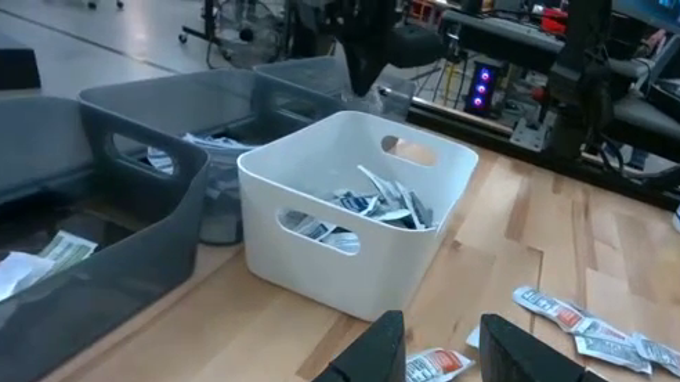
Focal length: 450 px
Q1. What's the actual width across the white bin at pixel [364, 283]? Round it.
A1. 14 cm

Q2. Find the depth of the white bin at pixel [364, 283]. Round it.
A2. 28 cm

